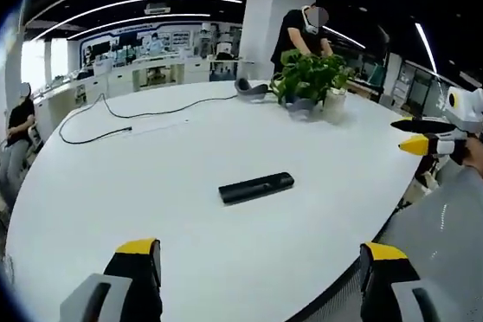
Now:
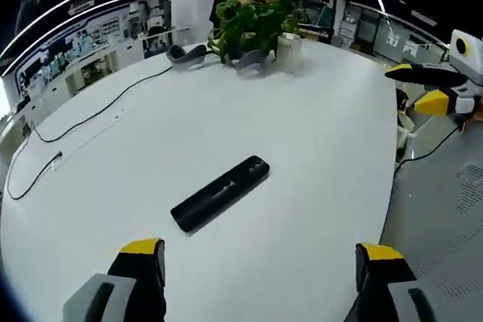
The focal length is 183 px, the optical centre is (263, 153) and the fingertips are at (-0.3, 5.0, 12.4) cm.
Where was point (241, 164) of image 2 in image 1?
[275, 174]
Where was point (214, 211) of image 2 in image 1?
[249, 196]
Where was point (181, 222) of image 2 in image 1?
[223, 196]
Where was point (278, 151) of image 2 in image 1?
[305, 174]
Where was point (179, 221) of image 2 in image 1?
[222, 195]
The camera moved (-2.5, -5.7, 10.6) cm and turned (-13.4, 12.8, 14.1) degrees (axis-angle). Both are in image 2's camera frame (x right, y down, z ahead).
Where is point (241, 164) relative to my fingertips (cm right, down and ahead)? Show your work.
Match in image 1: (275, 174)
Lens distortion: small
Corrected for the turn = (275, 174) rotated by (13.4, -12.8, -14.1) degrees = (234, 133)
Disparity in y = 133 − 164 = -31 px
Pixels from centre = 133 − 153 = -20 px
Depth = (focal length × move down − pixels from centre × move ahead) / disparity = (183 × (-5.7) − (-20) × 10.6) / (-31) = (-1043.1 − (-212)) / (-31) = -831.1 / (-31) = 26.8 cm
Right of the camera ≈ -3.1 cm
Down from the camera ≈ 1.5 cm
Offset = (right, down, depth) − fingertips = (-3.1, 1.5, 26.8) − (-0.3, 5.0, 12.4) = (-2.8, -3.5, 14.4) cm
Between the fingers? no
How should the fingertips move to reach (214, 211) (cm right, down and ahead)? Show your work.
Match in image 1: (249, 196)
Lens distortion: too large to triangulate
Estimated depth ≈ 21.5 cm
Right of the camera ≈ -6.1 cm
Down from the camera ≈ 7.2 cm
Offset = (right, down, depth) − fingertips = (-6.1, 7.2, 21.5) − (-0.3, 5.0, 12.4) = (-5.8, 2.2, 9.1) cm
Between the fingers? no
